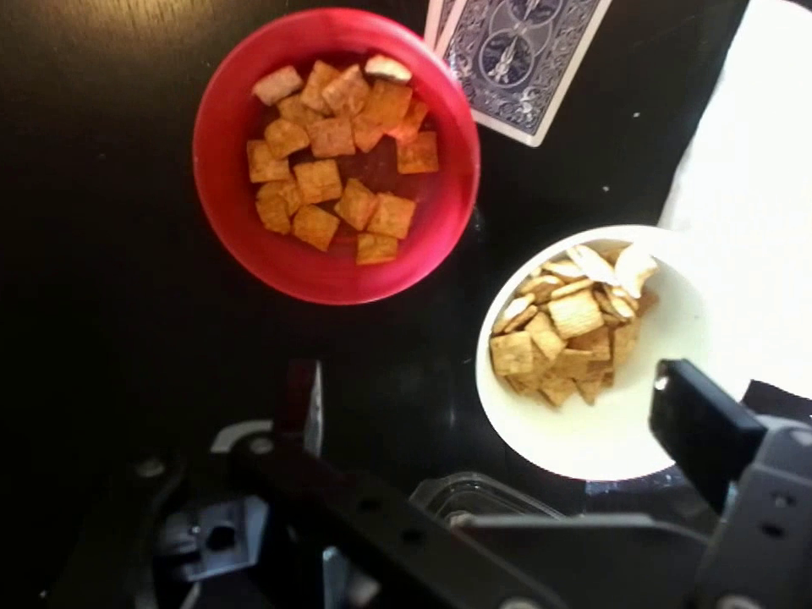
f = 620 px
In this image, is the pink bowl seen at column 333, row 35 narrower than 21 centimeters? Yes.
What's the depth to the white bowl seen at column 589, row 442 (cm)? The white bowl seen at column 589, row 442 has a depth from the camera of 28.9 centimeters.
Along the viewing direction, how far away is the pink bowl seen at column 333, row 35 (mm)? Relative to the camera, the pink bowl seen at column 333, row 35 sits at a depth of 262 millimeters.
